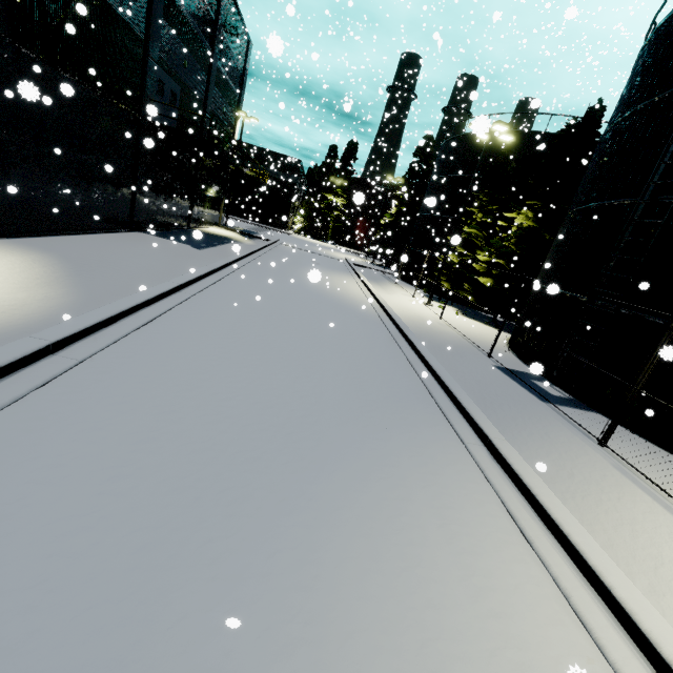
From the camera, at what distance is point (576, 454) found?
6949 millimetres

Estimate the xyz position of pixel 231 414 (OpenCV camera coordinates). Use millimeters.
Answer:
(-1568, 1174, 5043)

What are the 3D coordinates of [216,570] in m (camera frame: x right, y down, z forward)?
(-1.04, 2.02, 2.91)

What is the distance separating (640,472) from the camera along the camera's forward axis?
21.5ft

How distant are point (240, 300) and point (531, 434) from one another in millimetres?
8909

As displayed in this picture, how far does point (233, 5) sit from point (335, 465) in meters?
31.3

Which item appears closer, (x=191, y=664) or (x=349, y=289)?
(x=191, y=664)

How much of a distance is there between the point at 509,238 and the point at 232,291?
54.5ft

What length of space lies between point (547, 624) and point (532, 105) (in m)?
8.07

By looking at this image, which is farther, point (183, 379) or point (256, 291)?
point (256, 291)

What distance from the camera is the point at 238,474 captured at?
3.96 meters

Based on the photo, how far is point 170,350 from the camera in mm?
6438

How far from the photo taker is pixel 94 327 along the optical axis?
238 inches

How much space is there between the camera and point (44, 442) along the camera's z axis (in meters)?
3.66

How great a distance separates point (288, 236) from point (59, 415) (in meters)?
48.3

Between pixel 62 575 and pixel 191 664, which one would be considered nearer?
pixel 191 664

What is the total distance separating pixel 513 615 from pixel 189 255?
669 inches

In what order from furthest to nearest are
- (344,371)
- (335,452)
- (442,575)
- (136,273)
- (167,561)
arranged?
(136,273) → (344,371) → (335,452) → (442,575) → (167,561)

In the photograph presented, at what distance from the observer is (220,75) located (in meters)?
23.6

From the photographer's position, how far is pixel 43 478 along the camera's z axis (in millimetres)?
3252

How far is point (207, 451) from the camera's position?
419 centimetres

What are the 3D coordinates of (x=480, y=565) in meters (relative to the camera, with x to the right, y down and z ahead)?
(1.58, 2.52, 3.71)

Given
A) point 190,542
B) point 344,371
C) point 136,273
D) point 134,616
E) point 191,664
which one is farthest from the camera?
point 136,273
